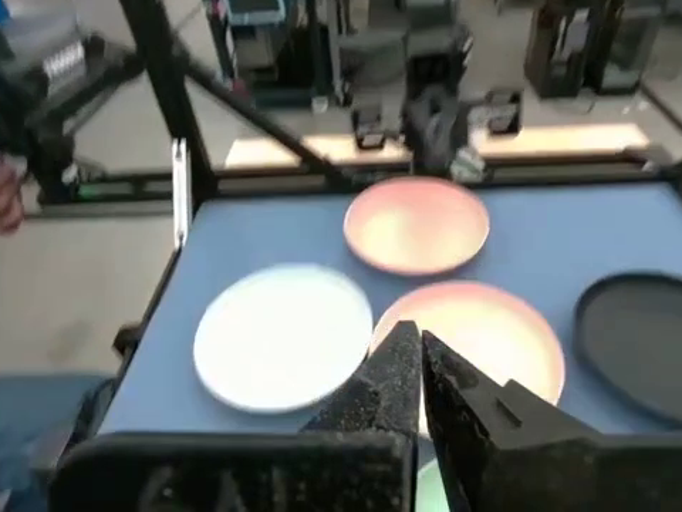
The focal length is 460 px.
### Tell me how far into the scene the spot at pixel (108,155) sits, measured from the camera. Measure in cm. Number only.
255.7

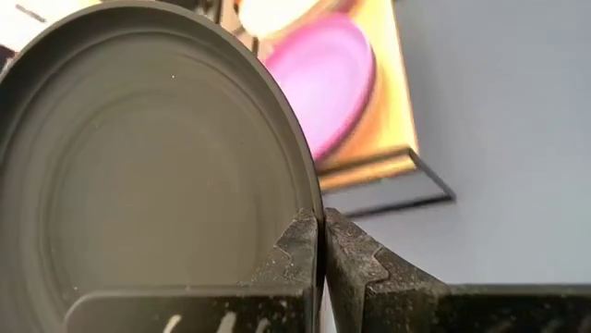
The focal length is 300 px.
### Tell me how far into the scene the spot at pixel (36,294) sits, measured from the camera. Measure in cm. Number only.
14.7

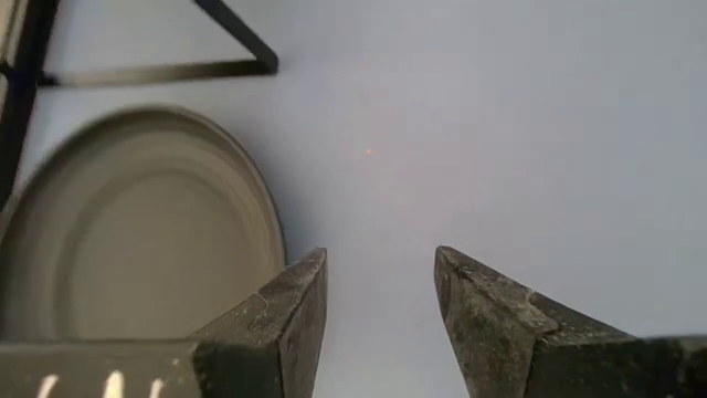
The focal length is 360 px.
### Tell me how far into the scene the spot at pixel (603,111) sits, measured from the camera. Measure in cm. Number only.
15.6

